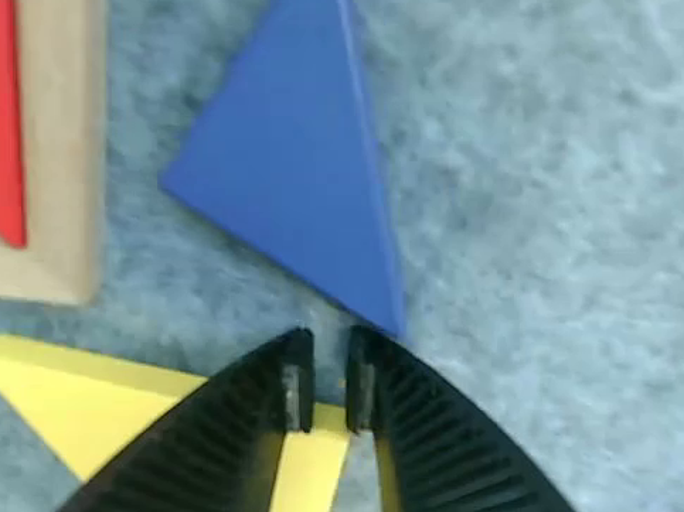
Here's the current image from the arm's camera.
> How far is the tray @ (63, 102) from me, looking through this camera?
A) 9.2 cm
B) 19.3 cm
A
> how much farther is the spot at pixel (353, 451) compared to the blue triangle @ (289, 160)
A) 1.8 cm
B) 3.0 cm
B
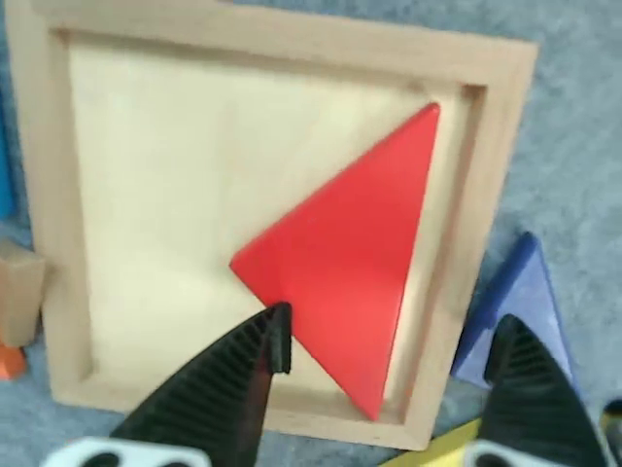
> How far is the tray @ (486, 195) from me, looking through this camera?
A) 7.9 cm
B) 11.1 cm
B
